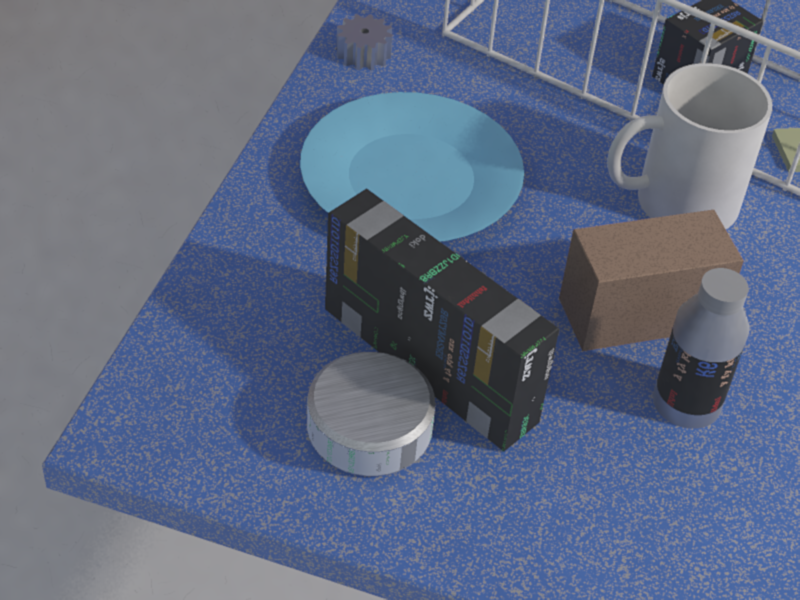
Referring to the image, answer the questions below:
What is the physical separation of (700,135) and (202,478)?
43.9 cm

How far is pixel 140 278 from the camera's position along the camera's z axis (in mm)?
2046

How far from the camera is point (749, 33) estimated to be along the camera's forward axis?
3.627 feet

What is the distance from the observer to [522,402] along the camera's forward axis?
0.951 meters

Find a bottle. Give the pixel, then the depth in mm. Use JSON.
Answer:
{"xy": [703, 351], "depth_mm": 945}

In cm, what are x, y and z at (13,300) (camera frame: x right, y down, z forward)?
(-53.5, 0.1, 200.3)

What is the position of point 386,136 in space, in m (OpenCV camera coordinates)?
(-0.011, -0.134, 1.186)

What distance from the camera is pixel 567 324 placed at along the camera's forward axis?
41.80 inches

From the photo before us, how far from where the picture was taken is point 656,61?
125.3 cm

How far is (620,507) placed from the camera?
0.953 metres

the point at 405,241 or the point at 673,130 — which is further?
the point at 673,130

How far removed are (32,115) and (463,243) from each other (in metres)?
1.337

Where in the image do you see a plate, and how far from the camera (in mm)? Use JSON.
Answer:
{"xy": [416, 161], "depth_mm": 1167}

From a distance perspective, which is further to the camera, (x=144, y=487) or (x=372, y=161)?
(x=372, y=161)

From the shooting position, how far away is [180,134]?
7.411ft

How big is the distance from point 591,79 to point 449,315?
40.1 centimetres

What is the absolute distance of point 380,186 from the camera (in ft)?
3.755

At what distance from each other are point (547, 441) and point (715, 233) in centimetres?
19.5

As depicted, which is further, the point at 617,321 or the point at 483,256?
the point at 483,256
